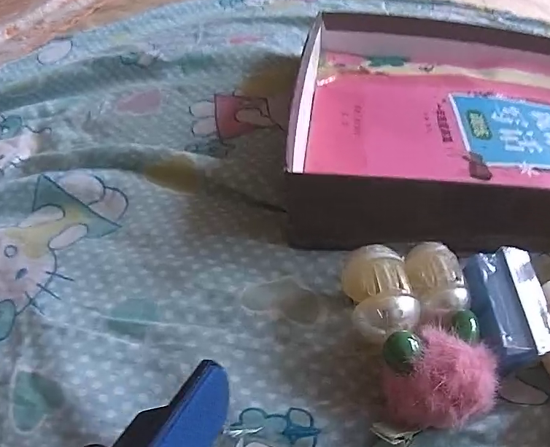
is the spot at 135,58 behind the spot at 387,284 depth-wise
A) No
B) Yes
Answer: B
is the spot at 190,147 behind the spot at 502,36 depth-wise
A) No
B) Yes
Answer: A
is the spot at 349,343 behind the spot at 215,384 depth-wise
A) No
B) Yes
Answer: B
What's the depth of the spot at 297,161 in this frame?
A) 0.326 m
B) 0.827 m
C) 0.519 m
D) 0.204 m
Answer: D
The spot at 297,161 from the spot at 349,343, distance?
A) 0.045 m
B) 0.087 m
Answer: B
